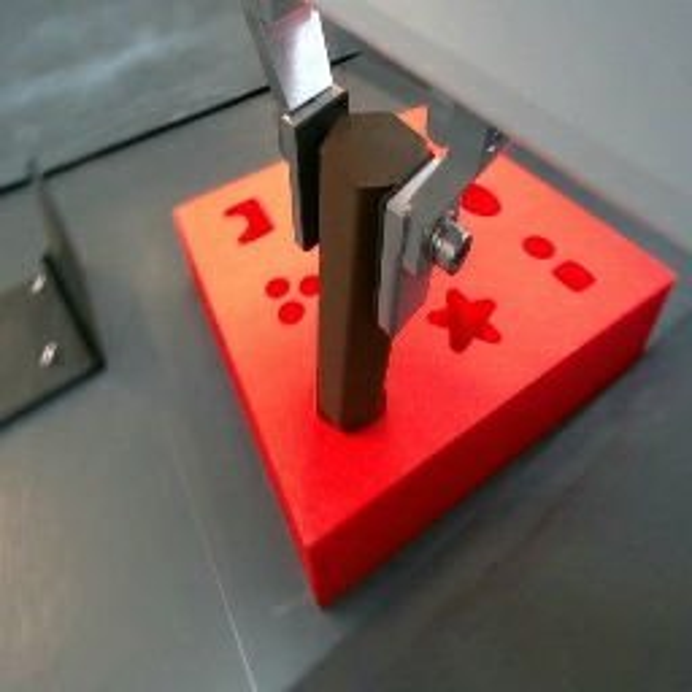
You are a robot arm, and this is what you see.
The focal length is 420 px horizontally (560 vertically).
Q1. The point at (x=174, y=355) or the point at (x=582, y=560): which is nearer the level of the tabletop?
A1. the point at (x=174, y=355)

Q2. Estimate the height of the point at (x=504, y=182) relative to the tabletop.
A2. 4.9 cm

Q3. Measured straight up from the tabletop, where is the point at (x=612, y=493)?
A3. 4.9 cm

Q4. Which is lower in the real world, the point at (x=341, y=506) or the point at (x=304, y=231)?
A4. the point at (x=341, y=506)

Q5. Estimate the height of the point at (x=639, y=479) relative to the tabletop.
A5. 5.2 cm

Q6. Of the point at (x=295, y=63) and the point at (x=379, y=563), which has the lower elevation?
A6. the point at (x=379, y=563)

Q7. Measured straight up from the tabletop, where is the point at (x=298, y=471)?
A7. 4.9 cm

